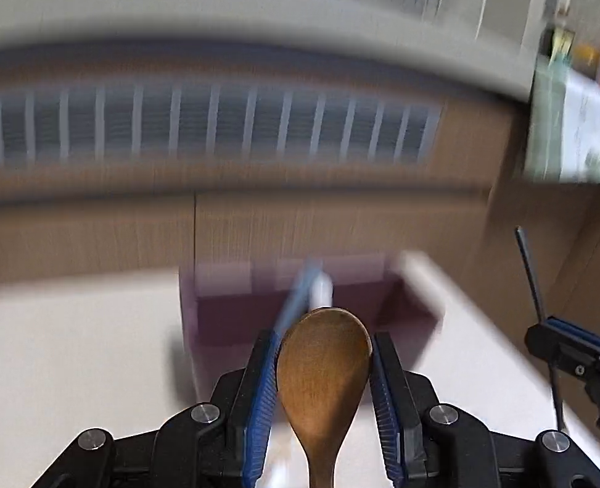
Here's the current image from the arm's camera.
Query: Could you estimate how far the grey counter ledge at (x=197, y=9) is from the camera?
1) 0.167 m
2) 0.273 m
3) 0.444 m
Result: 2) 0.273 m
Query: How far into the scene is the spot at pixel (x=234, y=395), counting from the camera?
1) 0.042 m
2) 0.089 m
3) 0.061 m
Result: 2) 0.089 m
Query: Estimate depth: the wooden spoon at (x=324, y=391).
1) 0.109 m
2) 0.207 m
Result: 1) 0.109 m
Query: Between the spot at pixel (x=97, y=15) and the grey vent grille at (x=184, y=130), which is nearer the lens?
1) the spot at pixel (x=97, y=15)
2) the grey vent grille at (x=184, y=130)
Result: 1) the spot at pixel (x=97, y=15)
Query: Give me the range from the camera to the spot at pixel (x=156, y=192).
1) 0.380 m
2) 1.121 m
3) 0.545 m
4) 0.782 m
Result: 1) 0.380 m
